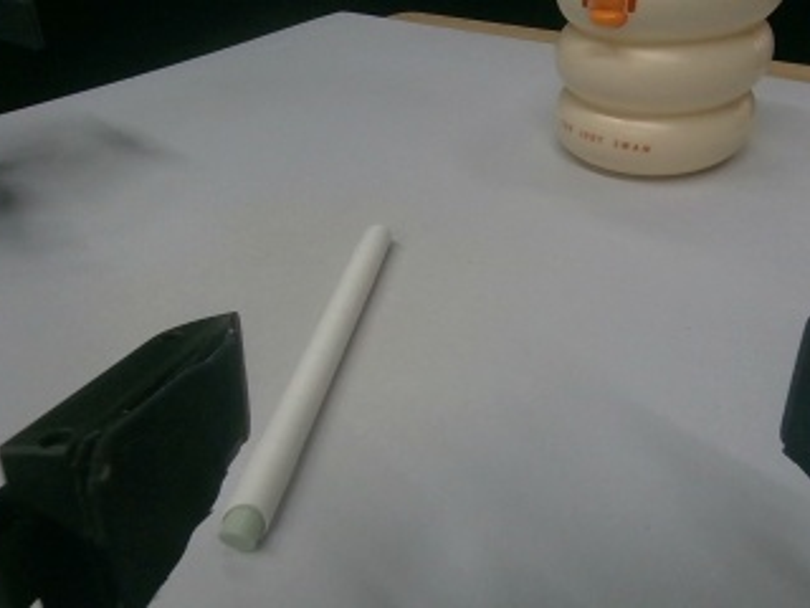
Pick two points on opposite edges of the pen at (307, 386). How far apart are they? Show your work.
Real size ≈ 1.3 cm
Opposite edges: (291, 379), (328, 396)
Size in pixels = √((328 − 291)² + (396 − 379)²) = 41 px
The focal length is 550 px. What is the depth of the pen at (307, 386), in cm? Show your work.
Depth = focal length × real size ÷ size in pixels = 550 × 1.3 ÷ 41 = 17.4 cm
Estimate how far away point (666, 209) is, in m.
0.261
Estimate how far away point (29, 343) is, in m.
0.225
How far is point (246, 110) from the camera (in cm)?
41.4
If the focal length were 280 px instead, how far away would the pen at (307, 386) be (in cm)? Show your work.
Depth = focal length × real size ÷ size in pixels = 280 × 1.3 ÷ 41 = 8.9 cm
